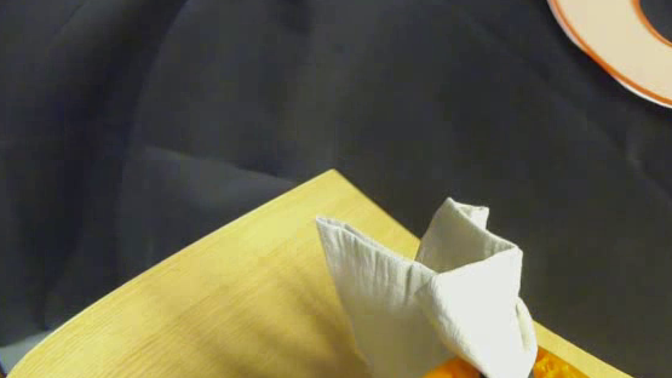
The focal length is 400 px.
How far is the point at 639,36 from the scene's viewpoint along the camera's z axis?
0.896 ft

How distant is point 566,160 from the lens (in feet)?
1.297

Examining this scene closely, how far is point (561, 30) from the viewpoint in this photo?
1.089 ft

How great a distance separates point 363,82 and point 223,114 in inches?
8.50

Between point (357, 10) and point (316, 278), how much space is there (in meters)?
0.368

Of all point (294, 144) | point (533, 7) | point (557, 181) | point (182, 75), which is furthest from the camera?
point (294, 144)

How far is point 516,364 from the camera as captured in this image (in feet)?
0.328

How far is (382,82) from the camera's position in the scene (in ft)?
1.608

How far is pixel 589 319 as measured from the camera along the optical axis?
478mm

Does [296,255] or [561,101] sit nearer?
[561,101]

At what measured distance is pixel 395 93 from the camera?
49.0 centimetres

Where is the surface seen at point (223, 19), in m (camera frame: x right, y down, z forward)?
(-0.172, -0.237, 0.459)

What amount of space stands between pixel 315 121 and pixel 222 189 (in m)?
0.200

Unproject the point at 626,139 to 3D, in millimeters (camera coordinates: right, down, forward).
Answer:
(316, -64, 336)

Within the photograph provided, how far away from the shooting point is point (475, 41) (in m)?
0.397

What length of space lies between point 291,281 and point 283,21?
361mm
